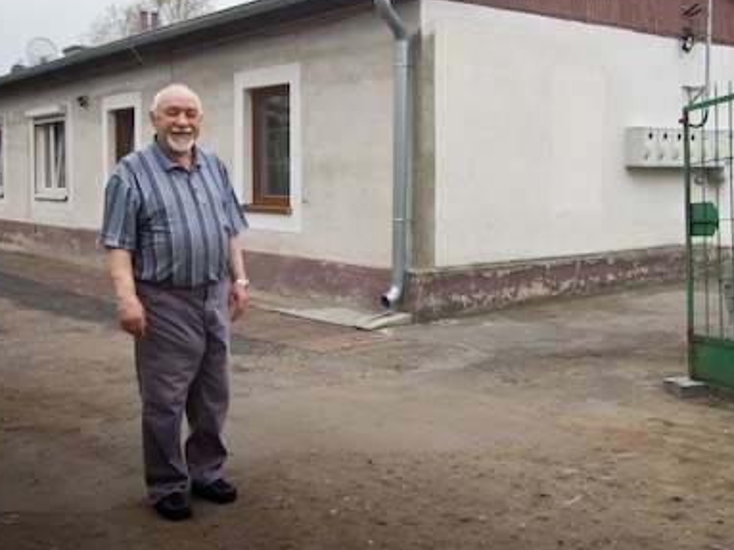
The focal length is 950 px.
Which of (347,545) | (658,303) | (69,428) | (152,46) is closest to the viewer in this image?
(347,545)

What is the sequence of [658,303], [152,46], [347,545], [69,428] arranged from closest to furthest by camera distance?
1. [347,545]
2. [69,428]
3. [658,303]
4. [152,46]

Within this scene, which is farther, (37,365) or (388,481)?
(37,365)

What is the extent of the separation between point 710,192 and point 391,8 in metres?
5.29

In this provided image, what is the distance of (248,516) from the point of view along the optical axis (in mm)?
3774

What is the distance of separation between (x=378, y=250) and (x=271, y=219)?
1904 mm

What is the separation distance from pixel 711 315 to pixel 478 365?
7.84 feet

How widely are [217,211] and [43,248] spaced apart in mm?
13286

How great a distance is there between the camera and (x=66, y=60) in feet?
46.3

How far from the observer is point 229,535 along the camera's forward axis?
11.7 ft

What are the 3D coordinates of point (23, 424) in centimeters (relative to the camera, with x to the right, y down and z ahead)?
(-188, 82, 531)

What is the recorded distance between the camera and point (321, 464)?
447cm

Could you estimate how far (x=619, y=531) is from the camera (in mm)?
3539

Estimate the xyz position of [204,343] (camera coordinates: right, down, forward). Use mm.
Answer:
(-651, 274, 3834)

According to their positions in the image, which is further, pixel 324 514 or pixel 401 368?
pixel 401 368

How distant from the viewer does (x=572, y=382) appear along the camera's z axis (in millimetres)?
6242

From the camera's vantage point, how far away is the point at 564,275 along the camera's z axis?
9754 millimetres

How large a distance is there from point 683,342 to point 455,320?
2.08 meters

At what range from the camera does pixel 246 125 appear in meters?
10.8

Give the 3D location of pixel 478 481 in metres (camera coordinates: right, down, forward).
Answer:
(0.49, 0.90, 4.16)

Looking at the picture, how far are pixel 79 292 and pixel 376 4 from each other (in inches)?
200

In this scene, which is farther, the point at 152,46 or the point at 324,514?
the point at 152,46

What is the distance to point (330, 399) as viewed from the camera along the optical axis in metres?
5.89
